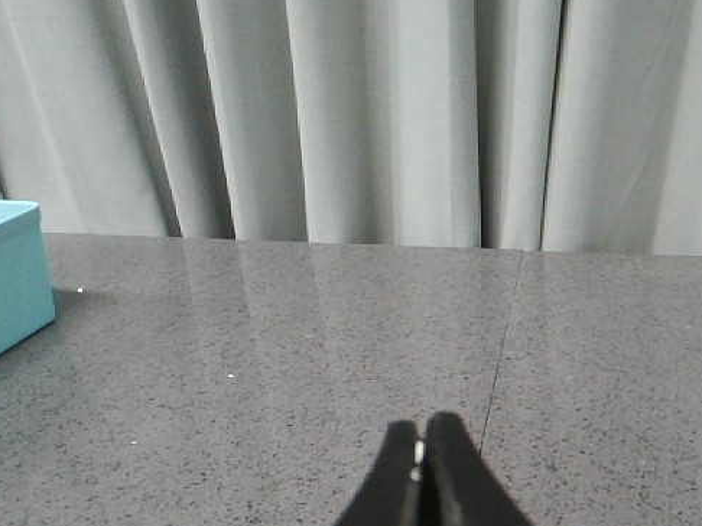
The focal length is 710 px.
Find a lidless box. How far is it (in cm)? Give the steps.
Pixel: (7, 299)
Edge pixels: (7, 201), (7, 347)
Span in pixels = 347 - 201 = 146 px
True span ~ 11.6 cm
Depth = focal length * true span / span in pixels = 710 * 11.6 / 146 = 56.4 cm
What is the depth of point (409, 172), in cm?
69.7
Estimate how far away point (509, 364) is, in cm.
50.2
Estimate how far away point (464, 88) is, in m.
0.643
